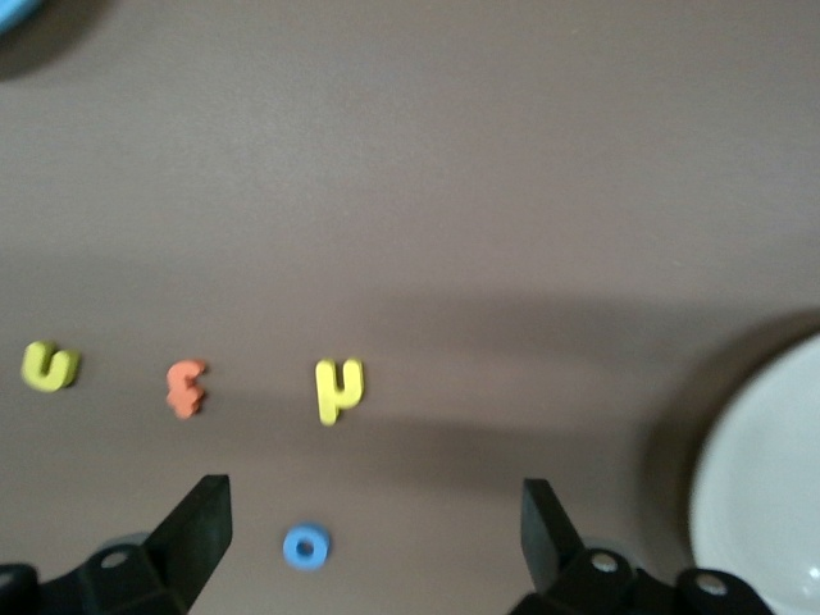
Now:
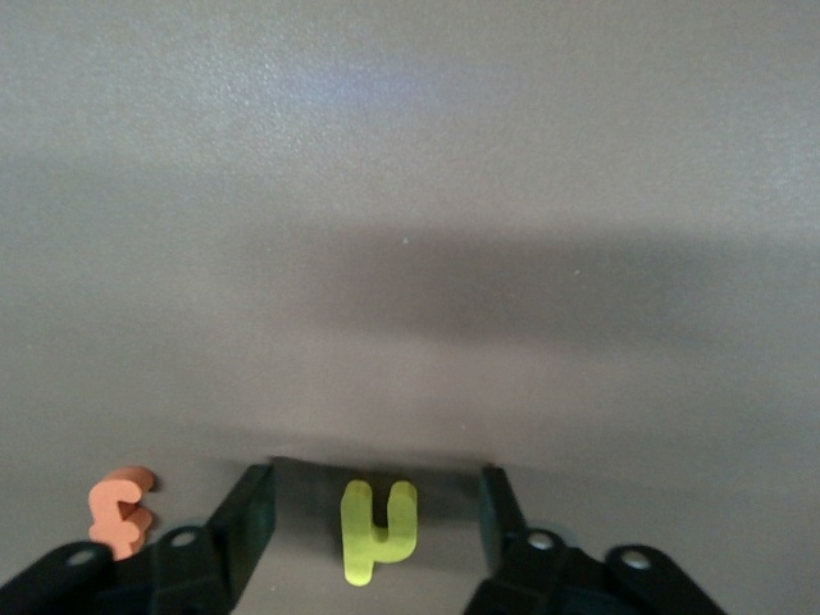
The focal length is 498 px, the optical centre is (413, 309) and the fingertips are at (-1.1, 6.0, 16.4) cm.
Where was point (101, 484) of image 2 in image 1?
[176, 365]
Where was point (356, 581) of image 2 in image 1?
[327, 422]
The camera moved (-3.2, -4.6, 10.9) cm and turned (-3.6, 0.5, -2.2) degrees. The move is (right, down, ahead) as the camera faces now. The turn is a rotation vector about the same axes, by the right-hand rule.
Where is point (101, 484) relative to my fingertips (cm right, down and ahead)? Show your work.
Match in image 1: (176, 365)
Lens distortion: small
Without the rotation = (176, 365) rotated by (3.6, -0.5, 2.2) degrees = (170, 324)
Disparity in y = 324 − 484 = -160 px
Pixels from centre = 324 − 309 = 15 px
Depth = (focal length × move down − pixels from centre × move ahead) / disparity = (498 × (-4.6) − 15 × 10.9) / (-160) = (-2290.8 − 163.5) / (-160) = -2454.3 / (-160) = 15.3 cm
Right of the camera ≈ -9.7 cm
Down from the camera ≈ 5.5 cm
Offset = (right, down, depth) − fingertips = (-9.7, 5.5, 15.3) − (-1.1, 6.0, 16.4) = (-8.6, -0.5, -1.1) cm
If I closed now, would that point be between the fingertips? no
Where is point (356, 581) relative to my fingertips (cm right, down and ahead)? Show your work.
Match in image 1: (327, 422)
Lens distortion: small
Without the rotation = (327, 422) rotated by (3.6, -0.5, 2.2) degrees = (320, 386)
Disparity in y = 386 − 581 = -195 px
Pixels from centre = 386 − 309 = 77 px
Depth = (focal length × move down − pixels from centre × move ahead) / disparity = (498 × (-4.6) − 77 × 10.9) / (-195) = (-2290.8 − 839.3) / (-195) = -3130.1 / (-195) = 16.1 cm
Right of the camera = (x − centre x) × depth / focal length = (356 − 413) × 16.1 / 498 = -1.8 cm
Down from the camera = (y − centre y) × depth / focal length = (581 − 309) × 16.1 / 498 = 8.8 cm
Offset = (right, down, depth) − fingertips = (-1.8, 8.8, 16.1) − (-1.1, 6.0, 16.4) = (-0.7, 2.8, -0.3) cm
If I closed now, would that point be between the fingertips? no
